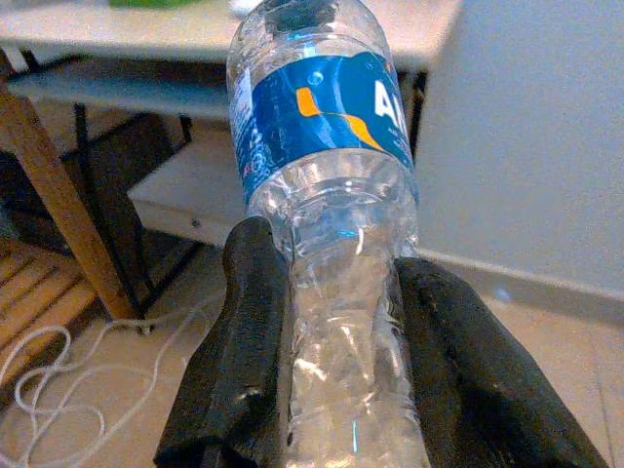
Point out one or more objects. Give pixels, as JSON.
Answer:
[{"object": "plastic water bottle", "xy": [326, 175]}]

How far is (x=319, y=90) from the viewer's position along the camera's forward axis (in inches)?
4.38

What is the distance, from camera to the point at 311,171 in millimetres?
107

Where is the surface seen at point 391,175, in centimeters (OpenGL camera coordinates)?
(2.3, 1.6, -11.2)

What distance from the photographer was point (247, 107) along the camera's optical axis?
0.402 feet

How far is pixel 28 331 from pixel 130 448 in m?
0.331

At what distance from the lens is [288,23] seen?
12.6cm

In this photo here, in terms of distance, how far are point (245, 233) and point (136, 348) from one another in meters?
0.937

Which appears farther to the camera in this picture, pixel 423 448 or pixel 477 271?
pixel 477 271

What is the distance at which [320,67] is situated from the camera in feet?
0.374

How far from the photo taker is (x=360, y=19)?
13.3 cm

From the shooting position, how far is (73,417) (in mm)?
799

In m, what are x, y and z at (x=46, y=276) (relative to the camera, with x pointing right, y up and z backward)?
(-0.628, -0.112, -0.928)

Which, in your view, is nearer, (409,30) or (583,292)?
(409,30)

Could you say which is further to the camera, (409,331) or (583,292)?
(583,292)

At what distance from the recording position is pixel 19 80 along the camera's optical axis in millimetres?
552

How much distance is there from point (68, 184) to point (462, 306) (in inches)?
32.69

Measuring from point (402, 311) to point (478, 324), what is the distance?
0.026 meters
